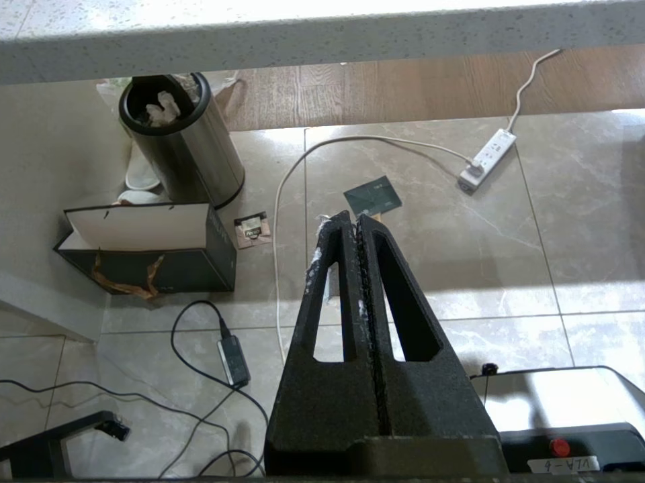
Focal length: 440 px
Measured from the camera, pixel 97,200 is 104.4 centimeters away.
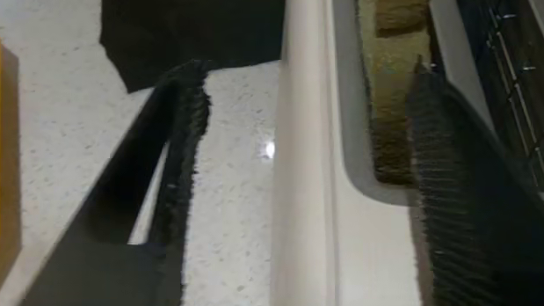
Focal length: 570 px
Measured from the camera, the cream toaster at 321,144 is 18.4 centimeters away.
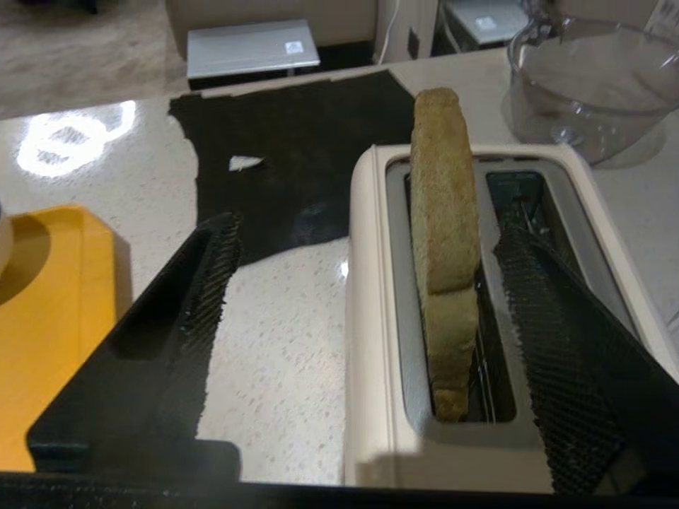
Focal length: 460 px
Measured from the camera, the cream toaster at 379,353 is 17.5 centimeters away.
